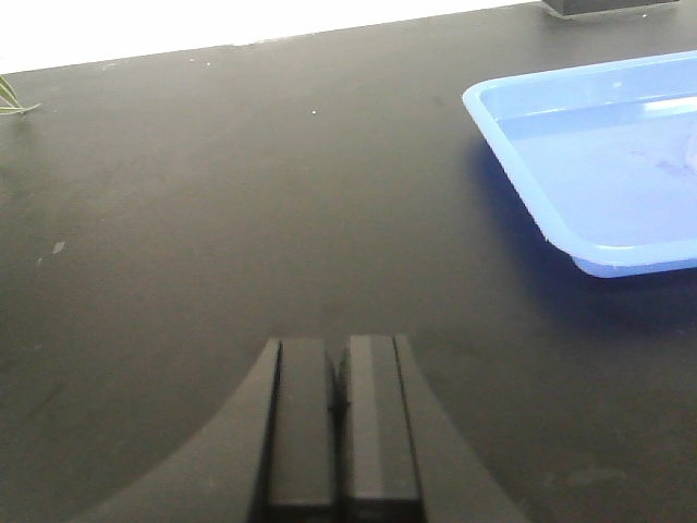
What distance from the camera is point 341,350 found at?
10.91 inches

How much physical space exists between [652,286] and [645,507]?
0.126 metres

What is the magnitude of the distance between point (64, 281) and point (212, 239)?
0.098 metres

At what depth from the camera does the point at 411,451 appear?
3.07 inches

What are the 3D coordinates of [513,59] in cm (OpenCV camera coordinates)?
(19.3, -19.5, 58.6)

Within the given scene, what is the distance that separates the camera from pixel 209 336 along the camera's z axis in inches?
11.68

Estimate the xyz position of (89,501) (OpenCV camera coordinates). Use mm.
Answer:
(-103, 110, 224)

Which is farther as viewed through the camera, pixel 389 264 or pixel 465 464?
pixel 389 264

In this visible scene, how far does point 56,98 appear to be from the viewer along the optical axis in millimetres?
660

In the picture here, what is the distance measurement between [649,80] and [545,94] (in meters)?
0.087

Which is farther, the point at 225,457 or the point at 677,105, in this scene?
the point at 677,105

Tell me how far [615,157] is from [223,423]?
390 mm

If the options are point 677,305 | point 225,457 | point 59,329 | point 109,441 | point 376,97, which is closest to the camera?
point 225,457

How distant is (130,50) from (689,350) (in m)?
0.788

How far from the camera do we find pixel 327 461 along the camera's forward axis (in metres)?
0.079

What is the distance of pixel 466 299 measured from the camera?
0.295 meters

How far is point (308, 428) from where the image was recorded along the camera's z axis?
86 millimetres

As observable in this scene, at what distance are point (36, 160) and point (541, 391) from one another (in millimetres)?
495

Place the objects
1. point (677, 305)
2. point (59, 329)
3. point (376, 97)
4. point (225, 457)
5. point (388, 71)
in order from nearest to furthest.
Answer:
1. point (225, 457)
2. point (677, 305)
3. point (59, 329)
4. point (376, 97)
5. point (388, 71)

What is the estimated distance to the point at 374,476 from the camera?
7.3 centimetres

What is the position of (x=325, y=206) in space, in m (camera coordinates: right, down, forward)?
(-0.008, -0.024, 0.391)

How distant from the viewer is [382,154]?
44.4cm

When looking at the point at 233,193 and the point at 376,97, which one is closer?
the point at 233,193
